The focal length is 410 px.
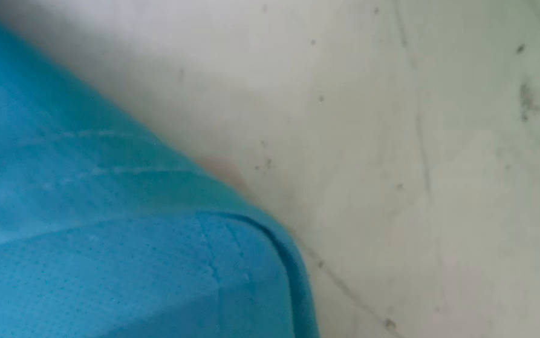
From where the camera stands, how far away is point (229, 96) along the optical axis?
8.6cm

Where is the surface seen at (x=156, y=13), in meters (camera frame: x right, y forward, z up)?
(-0.022, 0.085, 0.027)

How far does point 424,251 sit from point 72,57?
0.081m

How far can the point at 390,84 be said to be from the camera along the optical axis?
8.4 cm

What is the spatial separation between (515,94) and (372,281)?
1.86 inches

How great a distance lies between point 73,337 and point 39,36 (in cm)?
5.6

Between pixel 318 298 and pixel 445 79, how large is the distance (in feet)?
0.168

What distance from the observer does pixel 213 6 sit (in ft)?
0.278

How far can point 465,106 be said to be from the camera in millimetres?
84

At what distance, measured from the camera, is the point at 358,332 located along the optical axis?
3.45 inches

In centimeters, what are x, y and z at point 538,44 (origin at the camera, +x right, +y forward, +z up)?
(5.5, 8.2, 2.3)

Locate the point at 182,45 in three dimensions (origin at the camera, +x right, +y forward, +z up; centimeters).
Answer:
(-1.7, 8.5, 2.2)

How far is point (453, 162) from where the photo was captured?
0.084 meters

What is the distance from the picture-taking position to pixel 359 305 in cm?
8.7

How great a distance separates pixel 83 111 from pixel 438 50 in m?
0.068

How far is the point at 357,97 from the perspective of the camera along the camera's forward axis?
85 millimetres

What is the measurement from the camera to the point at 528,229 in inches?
3.31
